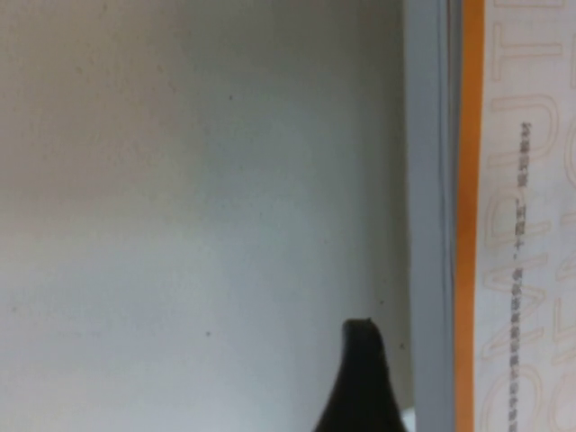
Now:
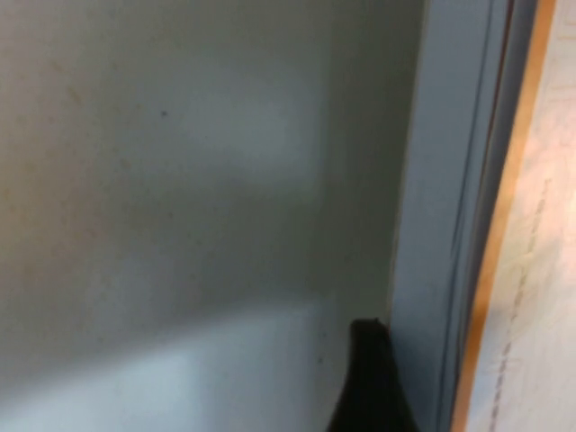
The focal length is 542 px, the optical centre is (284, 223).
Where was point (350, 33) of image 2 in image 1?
[385, 36]
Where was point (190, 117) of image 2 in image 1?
[253, 102]
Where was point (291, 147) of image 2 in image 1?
[337, 124]
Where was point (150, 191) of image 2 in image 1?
[227, 152]
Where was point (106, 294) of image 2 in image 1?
[199, 220]
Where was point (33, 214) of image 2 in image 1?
[151, 162]
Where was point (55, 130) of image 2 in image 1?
[163, 110]
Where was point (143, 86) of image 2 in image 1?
[219, 82]
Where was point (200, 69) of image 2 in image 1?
[259, 69]
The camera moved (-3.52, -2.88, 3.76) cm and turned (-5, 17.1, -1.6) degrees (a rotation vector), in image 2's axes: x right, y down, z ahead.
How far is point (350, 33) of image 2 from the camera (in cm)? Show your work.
Same point in image 1: (385, 36)
Lens distortion: small
With the camera's turn undone = (385, 36) rotated by (5, -17.1, 1.6) degrees = (228, -16)
Disparity in x = 228 − 350 = -122 px
Pixels from centre = 228 − 284 = -56 px
Depth = (focal length × move right − pixels from centre × move ahead) / disparity = (542 × (-3.52) − (-56) × 3.76) / (-122) = (-1907.84 − (-210.56)) / (-122) = -1697.28 / (-122) = 13.9 cm
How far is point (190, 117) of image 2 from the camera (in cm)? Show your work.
Same point in image 1: (253, 102)
Lens distortion: small
With the camera's turn undone = (253, 102) rotated by (5, -17.1, 1.6) degrees = (84, 38)
Disparity in x = 84 − 190 = -106 px
Pixels from centre = 84 − 284 = -200 px
Depth = (focal length × move right − pixels from centre × move ahead) / disparity = (542 × (-3.52) − (-200) × 3.76) / (-106) = (-1907.84 − (-752)) / (-106) = -1155.84 / (-106) = 10.9 cm
